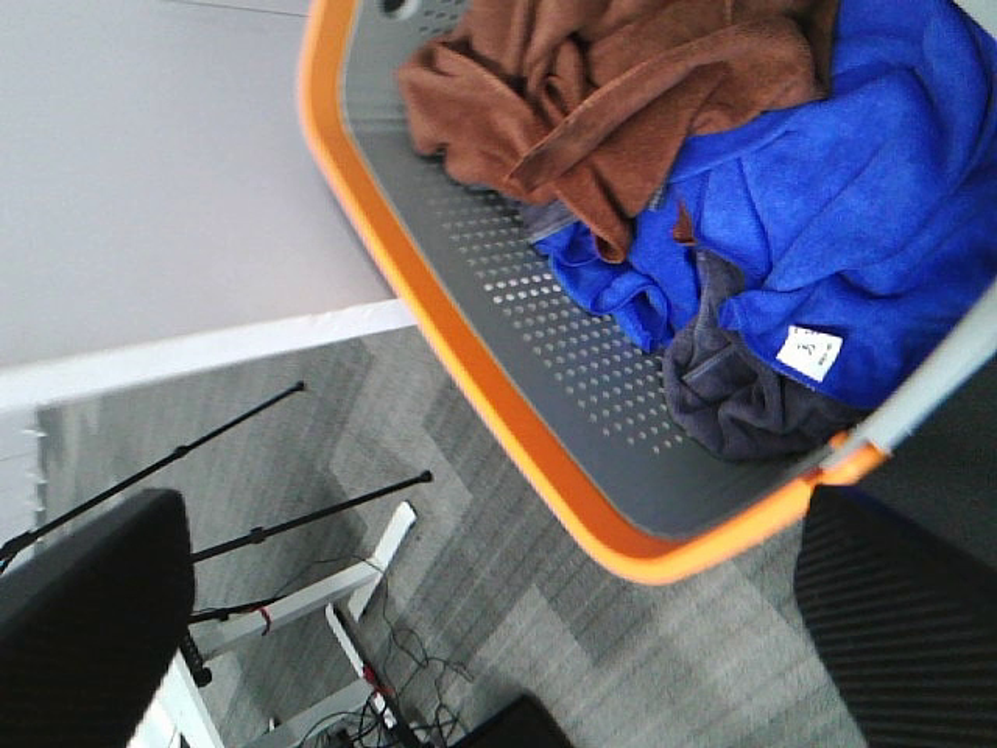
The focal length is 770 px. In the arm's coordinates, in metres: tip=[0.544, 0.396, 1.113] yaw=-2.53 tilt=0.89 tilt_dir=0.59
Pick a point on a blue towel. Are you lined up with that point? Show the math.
Blue towel: at (873, 172)
Spot straight below the gripper: (954, 327)
Offset right in the image ≈ -0.084 m
Offset up in the image ≈ 0.027 m
Image right, in the arm's axes = (cos(yaw), sin(yaw)) = (cos(-2.53), sin(-2.53)) = (-0.819, -0.574)
Image up, in the arm's axes = (-sin(yaw), cos(yaw)) = (0.574, -0.819)
Move = offset right × image right + offset up × image up = -0.084 × (-0.819, -0.574) + 0.027 × (0.574, -0.819) = (0.084, 0.026) m
New position = tip + move = (0.544, 0.396) + (0.084, 0.026) = (0.628, 0.422) m
Length of the move = √(0.084² + 0.026²) = 0.088 m
Lined up (within 0.02 m)? 0.088 ≥ 0.02, so no
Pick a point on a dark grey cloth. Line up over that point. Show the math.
Dark grey cloth: at (748, 398)
Spot straight below the gripper: (954, 327)
Offset right in the image ≈ -0.124 m
Offset up in the image ≈ -0.096 m
Image right, in the arm's axes = (cos(yaw), sin(yaw)) = (cos(-2.53), sin(-2.53)) = (-0.819, -0.574)
Image up, in the arm's axes = (-sin(yaw), cos(yaw)) = (0.574, -0.819)
Move = offset right × image right + offset up × image up = -0.124 × (-0.819, -0.574) + (-0.096) × (0.574, -0.819) = (0.046, 0.150) m
New position = tip + move = (0.544, 0.396) + (0.046, 0.150) = (0.590, 0.546) m
Length of the move = √(0.046² + 0.150²) = 0.157 m
Lined up already (within 0.02 m)? 0.157 ≥ 0.02, so no
